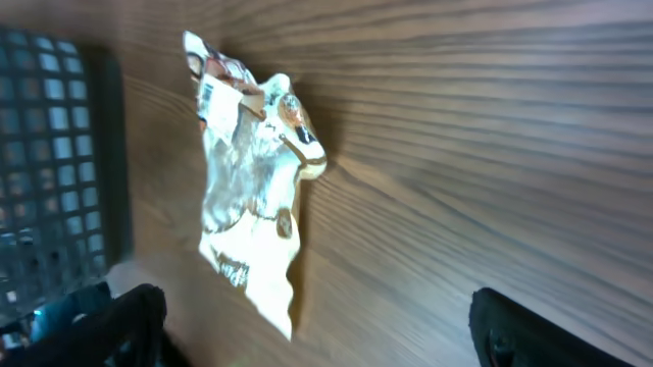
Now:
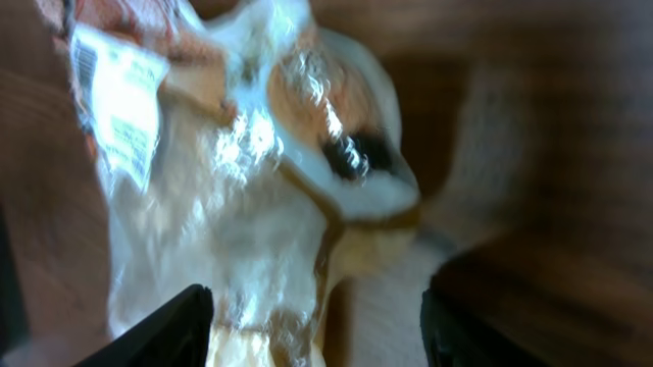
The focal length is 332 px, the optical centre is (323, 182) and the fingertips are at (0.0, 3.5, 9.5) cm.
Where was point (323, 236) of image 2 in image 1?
[297, 167]
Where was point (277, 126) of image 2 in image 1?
[280, 121]
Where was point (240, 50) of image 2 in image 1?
[269, 91]
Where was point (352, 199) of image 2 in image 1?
[307, 151]
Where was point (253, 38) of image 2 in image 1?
[274, 88]
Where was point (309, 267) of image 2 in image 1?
[293, 181]
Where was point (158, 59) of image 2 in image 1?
[239, 92]
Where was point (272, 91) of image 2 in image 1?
[279, 108]
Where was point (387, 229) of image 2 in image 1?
[319, 164]
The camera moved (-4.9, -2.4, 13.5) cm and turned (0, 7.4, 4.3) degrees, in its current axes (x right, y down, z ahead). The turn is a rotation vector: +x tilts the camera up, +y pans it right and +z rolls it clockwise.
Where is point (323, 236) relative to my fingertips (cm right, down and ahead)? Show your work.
In image 1: (297, 167)
Lens distortion: small
Without the rotation = (297, 167) rotated by (0, -7.4, -4.3) degrees = (252, 170)
Disparity in x = 252 - 323 = -71 px
Pixels from centre = 252 - 323 = -71 px
Depth = (focal length * move right - pixels from centre * move ahead) / disparity = (332 * (-4.9) - (-71) * 13.5) / (-71) = (-1626.8 - (-958.5)) / (-71) = -668.3 / (-71) = 9.4 cm
Right of the camera = (x - centre x) * depth / focal length = (323 - 323) * 9.4 / 332 = 0.0 cm
Down from the camera = (y - centre y) * depth / focal length = (236 - 182) * 9.4 / 332 = 1.5 cm
From the fingertips = (right, down, depth) - fingertips = (0.0, 1.5, 9.4) - (0.0, 3.5, 9.5) = (0.0, -2.0, -0.1) cm
Between the fingers? maybe
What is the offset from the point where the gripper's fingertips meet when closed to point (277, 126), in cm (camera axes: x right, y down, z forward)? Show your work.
In image 1: (280, 121)
Lens distortion: small
Without the rotation = (280, 121) rotated by (0, -7.4, -4.3) degrees = (231, 125)
Disparity in x = 231 - 277 = -46 px
Pixels from centre = 231 - 323 = -92 px
Depth = (focal length * move right - pixels from centre * move ahead) / disparity = (332 * (-4.9) - (-92) * 13.5) / (-46) = (-1626.8 - (-1242)) / (-46) = -384.8 / (-46) = 8.4 cm
Right of the camera = (x - centre x) * depth / focal length = (277 - 323) * 8.4 / 332 = -1.2 cm
Down from the camera = (y - centre y) * depth / focal length = (126 - 182) * 8.4 / 332 = -1.4 cm
From the fingertips = (right, down, depth) - fingertips = (-1.2, -1.4, 8.4) - (0.0, 3.5, 9.5) = (-1.2, -4.9, -1.1) cm
Between the fingers? no
